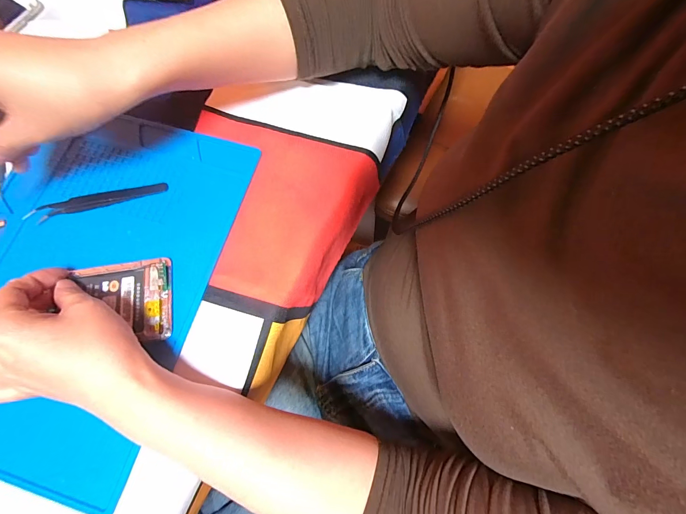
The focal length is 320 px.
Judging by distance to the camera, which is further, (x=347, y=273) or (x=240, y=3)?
(x=347, y=273)

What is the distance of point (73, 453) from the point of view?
0.855 feet

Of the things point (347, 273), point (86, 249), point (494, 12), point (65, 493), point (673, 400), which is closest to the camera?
point (673, 400)

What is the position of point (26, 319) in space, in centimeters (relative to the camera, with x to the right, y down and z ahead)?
(-20.7, 4.1, 21.0)

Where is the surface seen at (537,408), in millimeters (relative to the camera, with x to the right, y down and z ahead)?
(93, 73, 154)

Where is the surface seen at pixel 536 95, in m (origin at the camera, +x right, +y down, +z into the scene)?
(0.103, -0.086, 0.172)

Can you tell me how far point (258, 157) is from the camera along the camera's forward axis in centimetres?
31.5

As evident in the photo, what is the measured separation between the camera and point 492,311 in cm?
17.5

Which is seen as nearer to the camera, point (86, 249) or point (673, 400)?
point (673, 400)

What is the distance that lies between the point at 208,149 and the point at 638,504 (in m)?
0.368

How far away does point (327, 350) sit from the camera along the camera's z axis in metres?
0.397

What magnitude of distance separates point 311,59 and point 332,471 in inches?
12.88

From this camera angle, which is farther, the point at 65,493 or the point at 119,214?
the point at 119,214

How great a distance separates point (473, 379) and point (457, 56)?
25.2 cm

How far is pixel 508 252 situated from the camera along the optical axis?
6.78 inches

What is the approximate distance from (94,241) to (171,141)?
118mm

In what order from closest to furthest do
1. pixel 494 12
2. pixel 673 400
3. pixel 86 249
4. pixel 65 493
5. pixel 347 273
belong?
pixel 673 400 < pixel 494 12 < pixel 65 493 < pixel 86 249 < pixel 347 273

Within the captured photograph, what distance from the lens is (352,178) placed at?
1.023 feet

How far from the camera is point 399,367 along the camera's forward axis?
29.5 centimetres

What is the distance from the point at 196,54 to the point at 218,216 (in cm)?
12.8

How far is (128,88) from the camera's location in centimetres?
22.4

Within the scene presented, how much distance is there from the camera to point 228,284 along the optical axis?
0.920 ft

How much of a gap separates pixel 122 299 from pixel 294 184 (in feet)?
0.589
